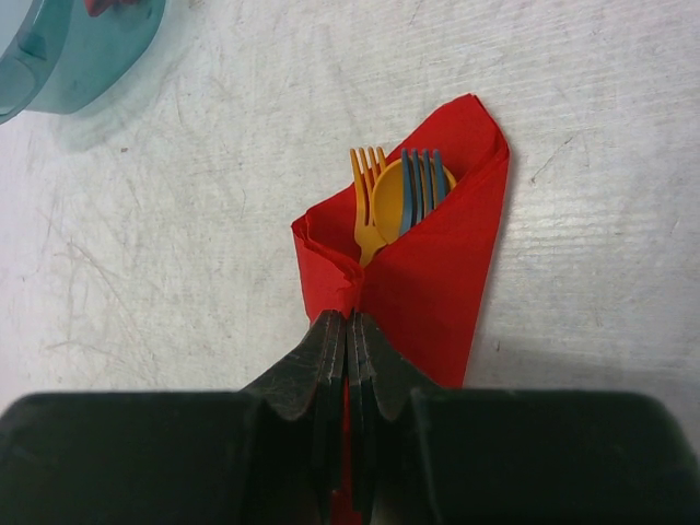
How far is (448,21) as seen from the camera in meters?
0.193

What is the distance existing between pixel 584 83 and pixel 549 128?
0.019m

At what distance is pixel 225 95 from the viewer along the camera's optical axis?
0.282m

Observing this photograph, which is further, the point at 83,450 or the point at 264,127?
the point at 264,127

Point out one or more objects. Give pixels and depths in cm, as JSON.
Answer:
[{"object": "yellow spoon", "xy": [392, 202], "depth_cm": 18.9}, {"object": "orange fork", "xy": [365, 197], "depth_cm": 19.9}, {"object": "paper napkin", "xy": [438, 252], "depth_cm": 17.7}, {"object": "blue fork", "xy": [421, 181], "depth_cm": 18.1}]

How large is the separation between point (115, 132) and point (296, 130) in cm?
21.0

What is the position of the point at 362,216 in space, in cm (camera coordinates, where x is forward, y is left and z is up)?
(19.8, -0.7, 2.1)

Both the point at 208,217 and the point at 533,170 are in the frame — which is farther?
the point at 208,217

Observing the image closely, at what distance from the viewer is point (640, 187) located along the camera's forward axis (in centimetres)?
15.0

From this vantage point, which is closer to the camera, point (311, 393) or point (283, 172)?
point (311, 393)

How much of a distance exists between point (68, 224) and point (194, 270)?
0.206 m

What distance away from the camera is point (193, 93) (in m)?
0.302

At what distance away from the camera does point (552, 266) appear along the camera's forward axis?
166 mm

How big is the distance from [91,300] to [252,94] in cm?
24.5

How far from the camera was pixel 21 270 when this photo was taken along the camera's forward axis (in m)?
0.475

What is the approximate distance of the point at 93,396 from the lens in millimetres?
33

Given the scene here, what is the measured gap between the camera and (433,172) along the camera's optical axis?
0.181 m

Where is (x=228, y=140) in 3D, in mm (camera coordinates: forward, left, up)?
(279, 78, 78)
